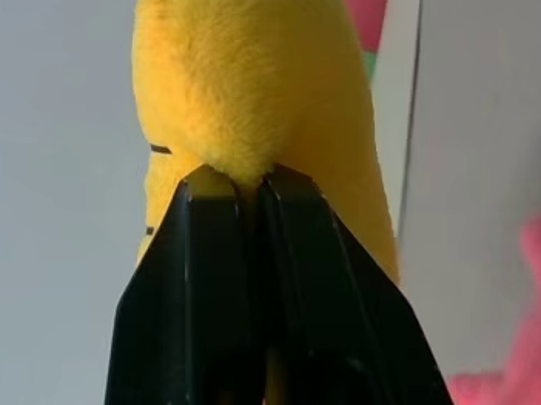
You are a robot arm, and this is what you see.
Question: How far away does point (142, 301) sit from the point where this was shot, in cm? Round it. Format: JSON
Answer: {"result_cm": 7}

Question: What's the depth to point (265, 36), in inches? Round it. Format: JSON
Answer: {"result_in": 4}

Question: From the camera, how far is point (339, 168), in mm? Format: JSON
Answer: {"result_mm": 105}

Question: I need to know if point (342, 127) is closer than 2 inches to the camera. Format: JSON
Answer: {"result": false}

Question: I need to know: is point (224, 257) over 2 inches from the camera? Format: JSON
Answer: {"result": true}

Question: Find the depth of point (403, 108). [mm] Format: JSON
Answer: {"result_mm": 331}

